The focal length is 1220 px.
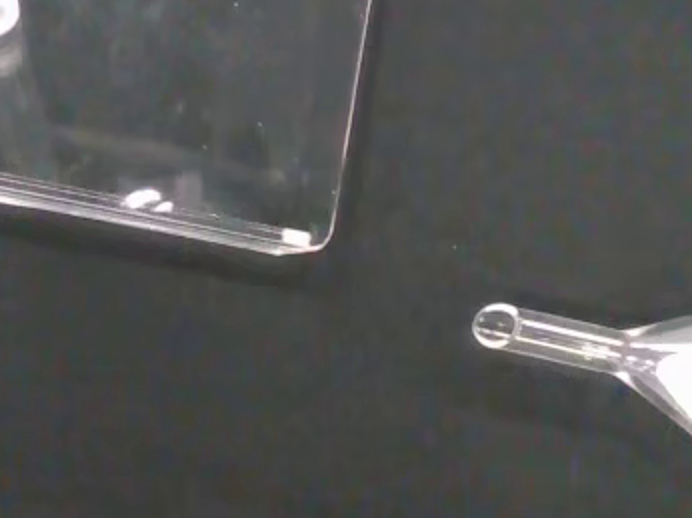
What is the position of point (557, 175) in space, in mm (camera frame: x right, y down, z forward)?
(57, -23, 334)

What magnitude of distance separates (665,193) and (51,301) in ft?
0.55

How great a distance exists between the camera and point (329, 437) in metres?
0.30

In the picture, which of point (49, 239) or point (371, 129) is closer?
point (49, 239)

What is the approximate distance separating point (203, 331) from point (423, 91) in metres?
0.09

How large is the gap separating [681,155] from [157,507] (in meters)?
0.17

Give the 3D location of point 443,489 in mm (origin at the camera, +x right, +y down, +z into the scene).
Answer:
(24, 56, 306)

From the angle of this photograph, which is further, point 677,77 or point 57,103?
point 677,77

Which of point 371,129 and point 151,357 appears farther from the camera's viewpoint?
point 371,129

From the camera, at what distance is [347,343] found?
12.28 inches

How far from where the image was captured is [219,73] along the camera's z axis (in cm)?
32.6

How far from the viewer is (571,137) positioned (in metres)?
0.34

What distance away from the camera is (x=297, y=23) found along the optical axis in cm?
33.4

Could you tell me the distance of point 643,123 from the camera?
0.34m

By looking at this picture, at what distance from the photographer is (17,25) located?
32.0 cm

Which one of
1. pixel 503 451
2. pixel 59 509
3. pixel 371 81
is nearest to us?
pixel 59 509

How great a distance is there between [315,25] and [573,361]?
11.3cm

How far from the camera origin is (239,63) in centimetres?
32.8

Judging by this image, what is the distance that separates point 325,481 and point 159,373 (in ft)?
0.16

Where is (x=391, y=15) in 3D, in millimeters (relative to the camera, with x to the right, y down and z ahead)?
(13, -68, 339)

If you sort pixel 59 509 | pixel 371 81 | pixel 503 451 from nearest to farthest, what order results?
1. pixel 59 509
2. pixel 503 451
3. pixel 371 81

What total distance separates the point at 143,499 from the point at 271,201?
8.2 cm

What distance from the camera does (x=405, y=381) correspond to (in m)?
0.31
